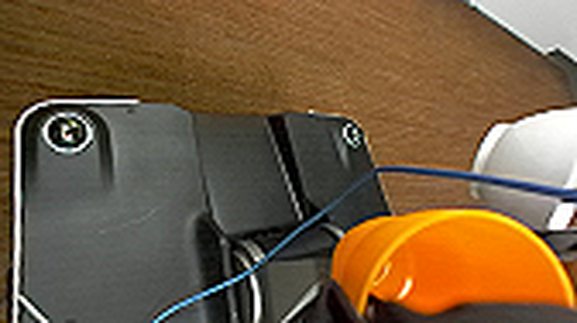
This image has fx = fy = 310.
[request] Can you tell me whether the spot at (187,142) or the orange bowl located at (448,262) is closer to the camera?
[reply] The orange bowl located at (448,262)
[request] The spot at (279,125) — depth? I need it in millimetres. Roughly is fine. Spell it out.
[reply] Six hundred forty-six millimetres
[request] The spot at (252,163) or the spot at (84,238): which one is farther away from the camera?
[reply] The spot at (252,163)
[request] what is the distance from camera to the spot at (128,176) minus the distance to the spot at (417,290)
I need it in millimetres. Roughly is fine. Spell it out.
[reply] Two hundred fifty-five millimetres
[request] Is the spot at (324,293) less than 63 millimetres from the camera?
[reply] No
[request] Measure the straight-line distance from the orange bowl located at (448,262) to the spot at (187,142). I need it in millimetres. Roughly is fine. Spell it out.
[reply] Four hundred sixteen millimetres
